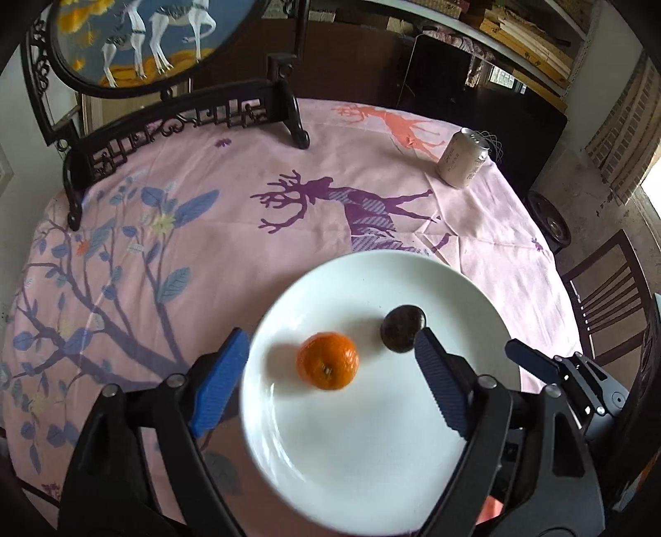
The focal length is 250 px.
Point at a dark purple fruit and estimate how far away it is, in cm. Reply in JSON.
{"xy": [403, 329], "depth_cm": 20.0}
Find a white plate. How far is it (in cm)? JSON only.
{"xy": [372, 475], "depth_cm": 15.0}
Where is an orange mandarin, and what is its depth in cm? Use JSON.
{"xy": [327, 360], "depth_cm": 16.7}
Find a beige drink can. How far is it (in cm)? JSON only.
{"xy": [463, 157], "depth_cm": 32.1}
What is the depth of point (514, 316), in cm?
25.3
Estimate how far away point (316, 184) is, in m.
0.31
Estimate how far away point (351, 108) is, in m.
0.46
